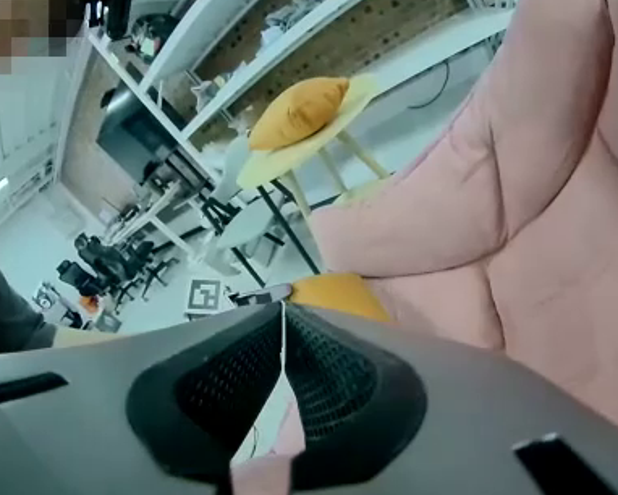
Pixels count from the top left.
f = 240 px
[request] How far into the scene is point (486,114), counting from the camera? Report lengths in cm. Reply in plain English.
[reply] About 28.8 cm from the camera.
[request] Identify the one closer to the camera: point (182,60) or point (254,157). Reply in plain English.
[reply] The closer one is point (254,157).
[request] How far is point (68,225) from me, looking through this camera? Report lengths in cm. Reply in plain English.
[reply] Maybe 379.2 cm.
